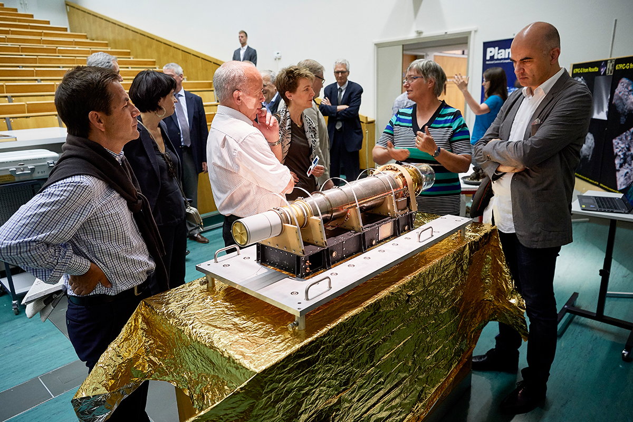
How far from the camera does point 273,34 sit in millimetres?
8078

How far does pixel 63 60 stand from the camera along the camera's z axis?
7.83 meters

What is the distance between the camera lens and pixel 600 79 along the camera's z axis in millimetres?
3979

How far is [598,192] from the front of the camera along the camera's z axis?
245 cm

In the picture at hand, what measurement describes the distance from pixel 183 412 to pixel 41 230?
78 cm

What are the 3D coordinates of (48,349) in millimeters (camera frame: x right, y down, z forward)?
(-1625, 842, 2426)

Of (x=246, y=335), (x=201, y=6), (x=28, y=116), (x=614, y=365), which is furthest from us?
(x=201, y=6)

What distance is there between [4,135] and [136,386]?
310 centimetres

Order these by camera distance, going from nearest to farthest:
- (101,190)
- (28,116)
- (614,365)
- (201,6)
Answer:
1. (101,190)
2. (614,365)
3. (28,116)
4. (201,6)

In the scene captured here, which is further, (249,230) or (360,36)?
(360,36)

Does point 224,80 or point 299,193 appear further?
point 299,193

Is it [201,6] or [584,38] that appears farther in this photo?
[201,6]

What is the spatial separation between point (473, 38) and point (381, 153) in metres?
4.39

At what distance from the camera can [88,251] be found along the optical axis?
1.20 m

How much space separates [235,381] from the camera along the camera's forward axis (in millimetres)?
938

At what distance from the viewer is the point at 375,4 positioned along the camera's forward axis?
257 inches

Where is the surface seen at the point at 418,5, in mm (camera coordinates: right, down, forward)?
(1537, -3095, 6031)

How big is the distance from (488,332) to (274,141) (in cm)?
171

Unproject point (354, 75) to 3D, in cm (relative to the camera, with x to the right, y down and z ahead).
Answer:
(68, -242, 716)

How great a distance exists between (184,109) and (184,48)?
5.64 m

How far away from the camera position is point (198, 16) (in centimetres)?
906

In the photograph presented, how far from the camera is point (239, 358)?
91 cm

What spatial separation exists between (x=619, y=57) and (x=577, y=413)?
11.2 feet
